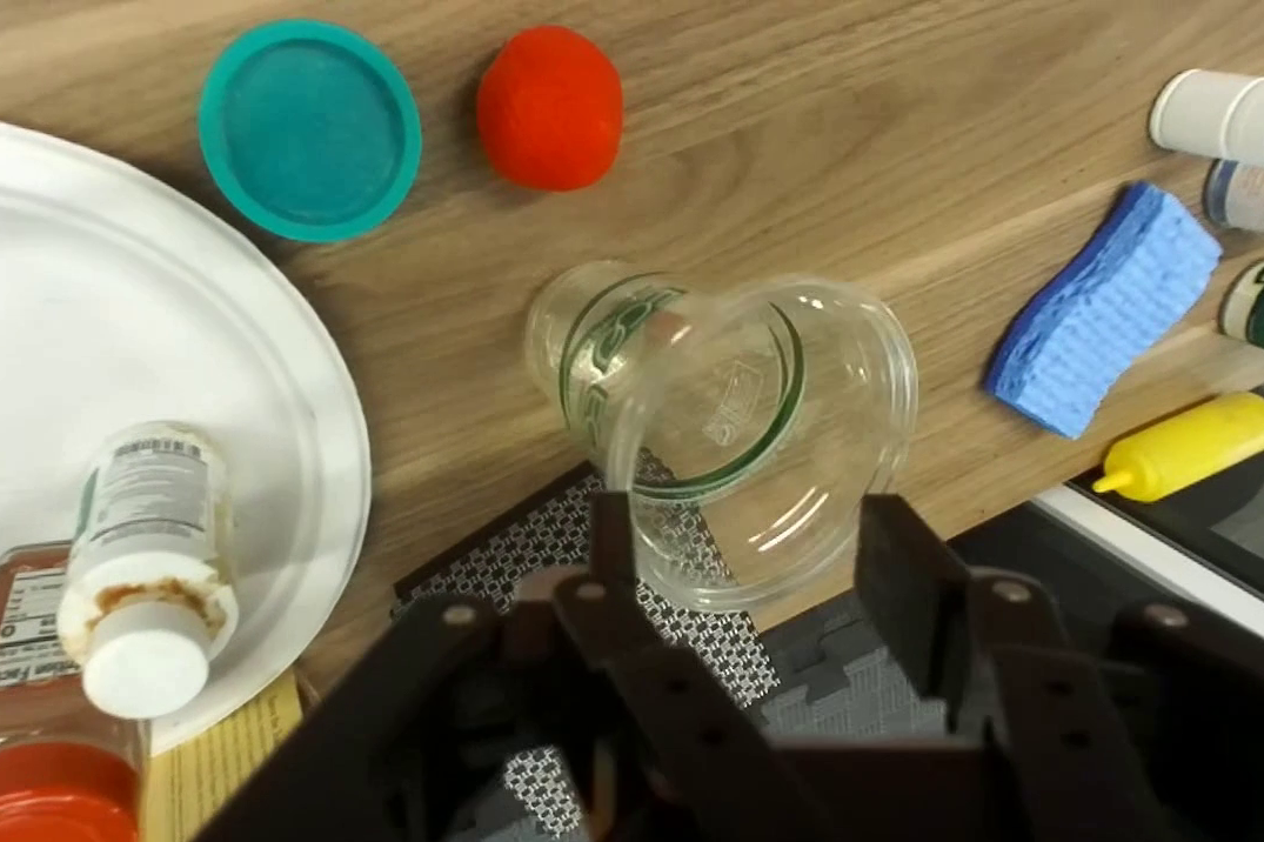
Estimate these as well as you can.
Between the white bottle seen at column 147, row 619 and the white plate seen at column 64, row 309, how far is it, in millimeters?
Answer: 104 mm.
